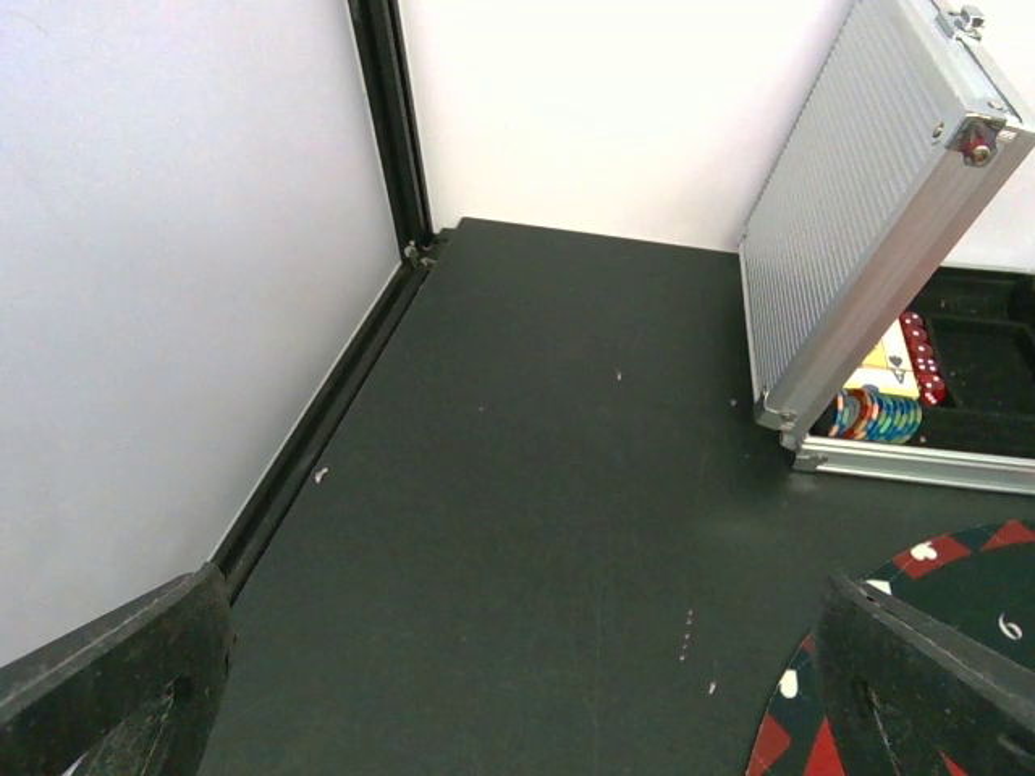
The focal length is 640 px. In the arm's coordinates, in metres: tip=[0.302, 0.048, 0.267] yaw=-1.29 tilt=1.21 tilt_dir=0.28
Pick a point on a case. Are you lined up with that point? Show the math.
Case: pixel (911, 133)
Spot straight below the gripper: below the image
Error right in the image ≈ 0.175 m
Error up in the image ≈ 0.241 m
Image right, in the arm's axes = (cos(yaw), sin(yaw)) = (cos(-1.29), sin(-1.29)) = (0.277, -0.961)
Image up, in the arm's axes = (-sin(yaw), cos(yaw)) = (0.961, 0.277)
Move = error right · image right + error up · image up = 0.175 · (0.277, -0.961) + 0.241 · (0.961, 0.277) = (0.280, -0.101) m
Goal = tip + move = (0.302, 0.048) + (0.280, -0.101) = (0.582, -0.053) m
Length of the move = √(0.280² + (-0.101)²) = 0.298 m
Lined up (within 0.02 m)? 0.298 ≥ 0.02, so no
